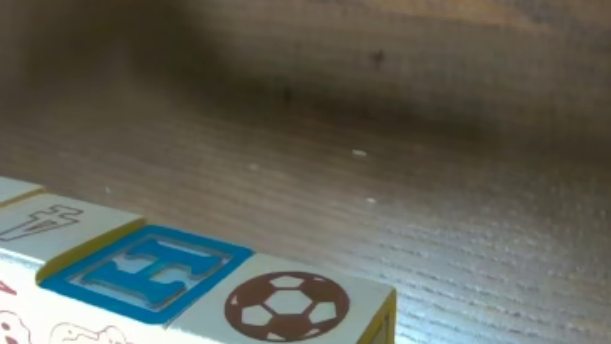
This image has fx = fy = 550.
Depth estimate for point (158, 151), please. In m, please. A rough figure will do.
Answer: About 0.24 metres.
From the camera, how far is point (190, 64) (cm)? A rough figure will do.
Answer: Somewhere near 23 centimetres.
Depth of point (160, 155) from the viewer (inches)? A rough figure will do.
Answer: The camera is 9 inches from point (160, 155).
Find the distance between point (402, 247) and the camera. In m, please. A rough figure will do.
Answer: Maybe 0.19 metres.
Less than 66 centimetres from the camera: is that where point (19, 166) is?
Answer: yes
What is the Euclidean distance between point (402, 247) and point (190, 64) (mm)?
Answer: ~116 millimetres
